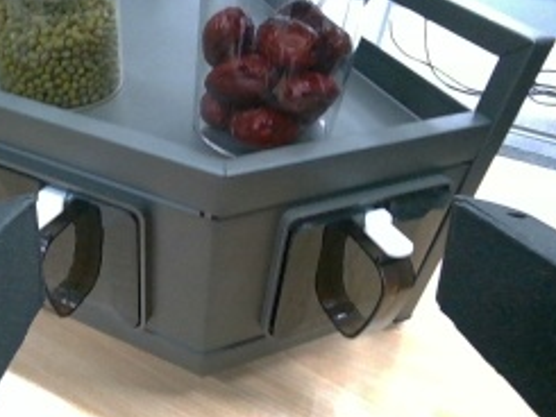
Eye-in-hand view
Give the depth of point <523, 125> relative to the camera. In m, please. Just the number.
1.764
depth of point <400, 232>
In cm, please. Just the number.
23.3
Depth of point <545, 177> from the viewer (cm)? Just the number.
46.3
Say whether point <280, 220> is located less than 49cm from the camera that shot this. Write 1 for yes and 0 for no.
1
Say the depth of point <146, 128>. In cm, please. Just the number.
22.0
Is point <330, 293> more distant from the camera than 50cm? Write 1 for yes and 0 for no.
0
